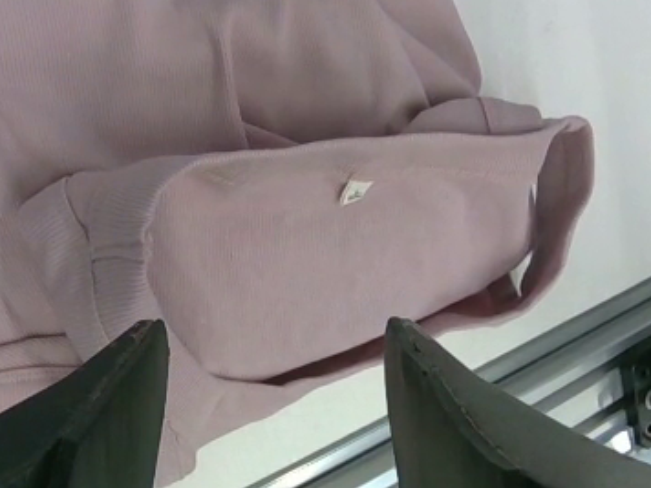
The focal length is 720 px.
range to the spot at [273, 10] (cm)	27
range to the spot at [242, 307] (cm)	29
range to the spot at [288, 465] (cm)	35
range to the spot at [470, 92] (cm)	35
